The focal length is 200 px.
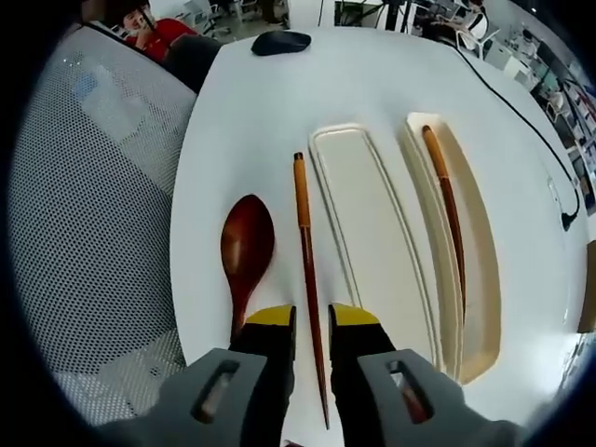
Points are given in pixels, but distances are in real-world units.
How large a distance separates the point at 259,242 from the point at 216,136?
13.0 cm

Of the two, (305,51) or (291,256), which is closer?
(291,256)

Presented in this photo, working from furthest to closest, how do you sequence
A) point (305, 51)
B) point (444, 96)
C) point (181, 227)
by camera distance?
point (305, 51), point (444, 96), point (181, 227)

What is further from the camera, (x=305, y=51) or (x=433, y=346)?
(x=305, y=51)

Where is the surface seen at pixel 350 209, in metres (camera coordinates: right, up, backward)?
(0.032, 0.007, -0.143)

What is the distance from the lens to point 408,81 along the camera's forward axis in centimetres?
19.6

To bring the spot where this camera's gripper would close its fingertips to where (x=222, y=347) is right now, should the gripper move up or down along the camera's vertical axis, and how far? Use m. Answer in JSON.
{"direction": "down", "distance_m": 0.043}

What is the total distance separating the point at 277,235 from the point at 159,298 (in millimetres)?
133

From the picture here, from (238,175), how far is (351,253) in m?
0.112

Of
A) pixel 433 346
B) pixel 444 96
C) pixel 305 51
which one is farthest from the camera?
pixel 305 51

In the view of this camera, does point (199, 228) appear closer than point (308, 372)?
No

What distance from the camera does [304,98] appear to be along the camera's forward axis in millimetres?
187

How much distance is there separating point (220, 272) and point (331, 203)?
0.099m

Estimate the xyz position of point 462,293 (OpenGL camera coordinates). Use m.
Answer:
(0.122, -0.059, -0.110)

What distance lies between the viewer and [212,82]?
22.1 centimetres

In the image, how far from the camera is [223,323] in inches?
4.81

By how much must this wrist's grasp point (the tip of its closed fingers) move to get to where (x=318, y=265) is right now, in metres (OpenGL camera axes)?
(-0.004, 0.023, -0.005)

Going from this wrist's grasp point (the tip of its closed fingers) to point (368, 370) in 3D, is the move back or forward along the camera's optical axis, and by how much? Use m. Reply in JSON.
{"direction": "back", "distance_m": 0.076}

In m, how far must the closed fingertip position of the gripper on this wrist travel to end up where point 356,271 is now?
0.029

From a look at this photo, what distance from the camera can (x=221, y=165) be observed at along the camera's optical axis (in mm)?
165

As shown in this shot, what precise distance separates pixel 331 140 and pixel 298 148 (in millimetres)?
30

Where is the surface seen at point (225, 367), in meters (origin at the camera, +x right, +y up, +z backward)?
(-0.031, -0.057, -0.054)

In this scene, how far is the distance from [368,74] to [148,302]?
357 millimetres

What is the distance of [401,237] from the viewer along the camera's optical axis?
0.440 ft

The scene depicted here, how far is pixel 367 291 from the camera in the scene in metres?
0.125

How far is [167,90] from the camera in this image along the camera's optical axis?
16.6cm

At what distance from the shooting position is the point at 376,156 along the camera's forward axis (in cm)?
15.6
